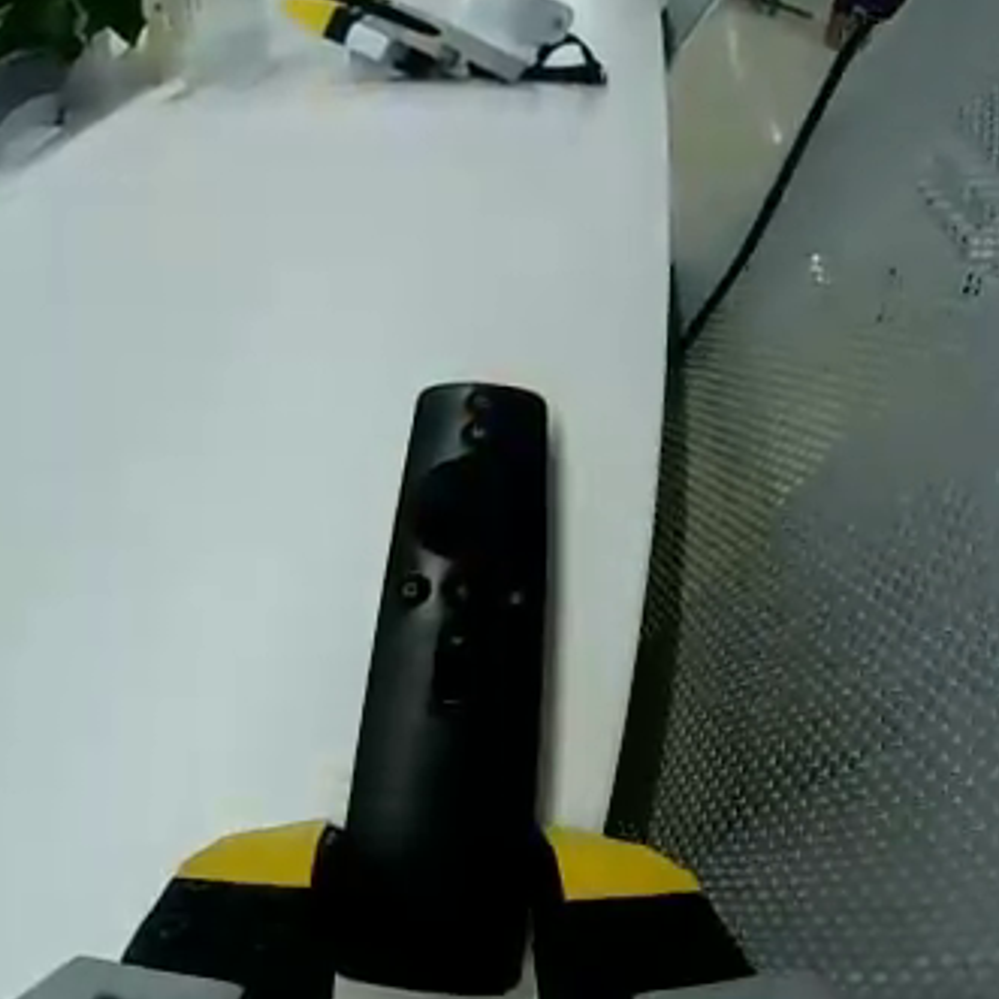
How broad is the long black remote (centimeters)? Round it. Use a full sentence.
Answer: The long black remote measures 3 cm across.
